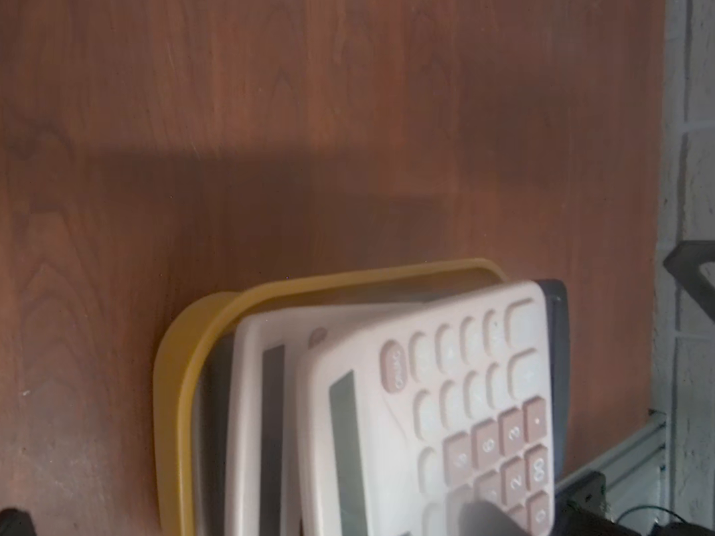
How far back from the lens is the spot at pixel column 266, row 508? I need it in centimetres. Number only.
15.5
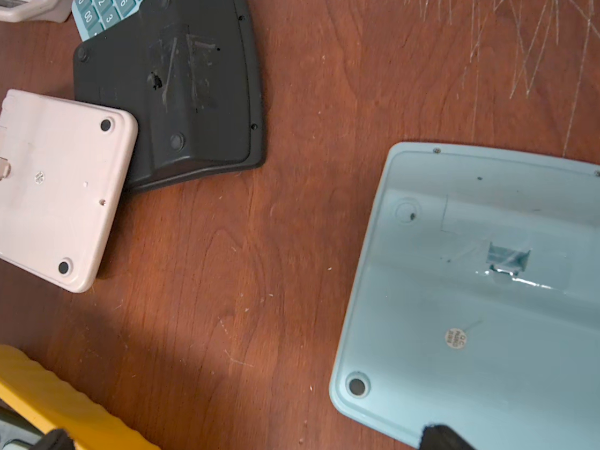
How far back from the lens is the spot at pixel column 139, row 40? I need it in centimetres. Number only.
23.8
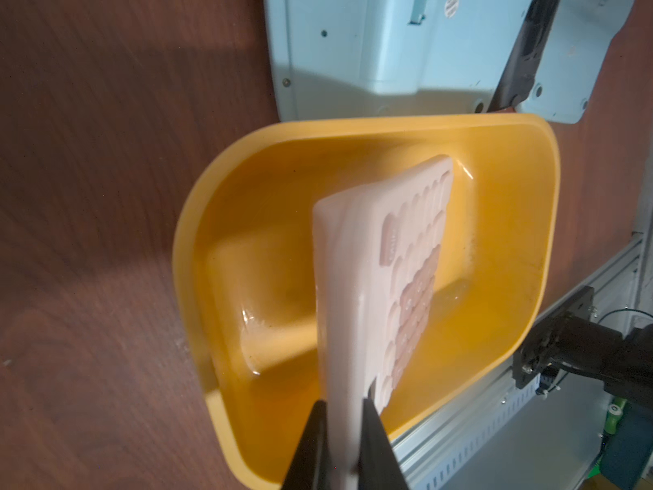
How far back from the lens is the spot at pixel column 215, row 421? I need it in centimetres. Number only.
10.5
